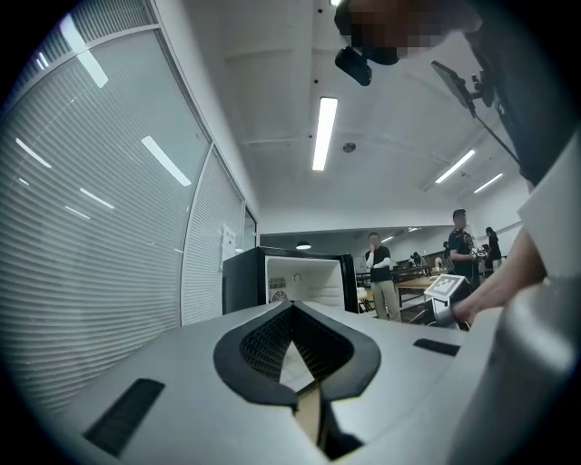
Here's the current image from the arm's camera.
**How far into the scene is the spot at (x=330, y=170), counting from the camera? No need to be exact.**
Approx. 3.2 meters.

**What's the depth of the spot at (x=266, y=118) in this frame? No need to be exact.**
Approx. 1.9 meters.

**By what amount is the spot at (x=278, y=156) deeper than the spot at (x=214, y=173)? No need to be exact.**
Approx. 1.5 meters.

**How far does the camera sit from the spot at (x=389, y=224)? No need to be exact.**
Approx. 3.2 meters.

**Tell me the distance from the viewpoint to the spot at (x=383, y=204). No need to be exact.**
Approx. 3.3 meters.

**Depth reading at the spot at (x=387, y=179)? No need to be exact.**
Approx. 3.3 meters.

